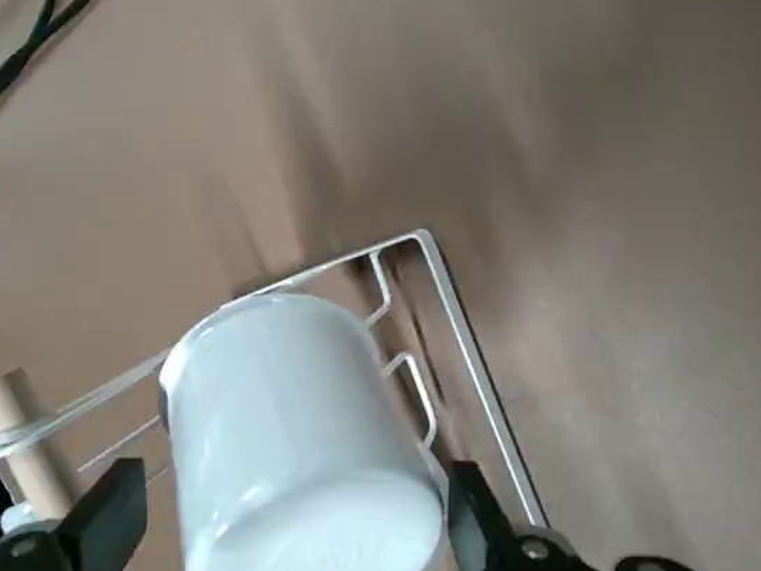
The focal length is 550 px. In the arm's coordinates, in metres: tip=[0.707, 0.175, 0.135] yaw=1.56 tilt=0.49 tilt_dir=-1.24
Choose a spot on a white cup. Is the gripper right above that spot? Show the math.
White cup: pixel (300, 454)
Spot straight below the gripper: (299, 471)
Offset right in the image ≈ 0.017 m
Offset up in the image ≈ 0.026 m
Image right, in the arm's axes = (cos(yaw), sin(yaw)) = (cos(1.56), sin(1.56)) = (0.011, 1.000)
Image up, in the arm's axes = (-sin(yaw), cos(yaw)) = (-1.000, 0.011)
Move = offset right · image right + offset up · image up = 0.017 · (0.011, 1.000) + 0.026 · (-1.000, 0.011) = (-0.026, 0.017) m
Target = tip + move = (0.707, 0.175) + (-0.026, 0.017) = (0.681, 0.192) m
Distance to move = √((-0.026)² + 0.017²) = 0.031 m
Lined up (within 0.02 m)? 0.031 ≥ 0.02, so no
